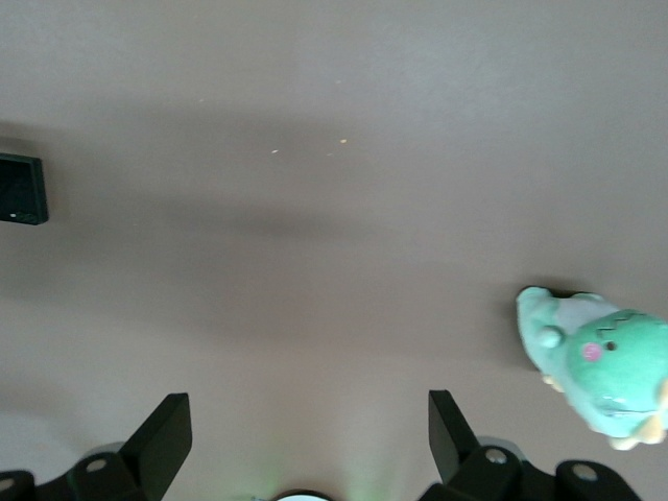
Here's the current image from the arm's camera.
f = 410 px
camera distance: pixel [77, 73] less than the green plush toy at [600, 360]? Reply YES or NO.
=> NO
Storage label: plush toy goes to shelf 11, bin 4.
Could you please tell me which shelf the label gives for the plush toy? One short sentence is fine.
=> The label says the plush toy goes to shelf 11.
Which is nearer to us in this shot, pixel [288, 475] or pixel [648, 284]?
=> pixel [648, 284]
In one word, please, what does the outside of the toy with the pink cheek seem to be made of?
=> Fabric
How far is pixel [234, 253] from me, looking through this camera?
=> 518 millimeters
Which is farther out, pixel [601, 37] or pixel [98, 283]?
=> pixel [98, 283]
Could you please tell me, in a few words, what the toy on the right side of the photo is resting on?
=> On a plain grey surface
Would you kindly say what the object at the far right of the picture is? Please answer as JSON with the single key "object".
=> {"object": "plush toy"}
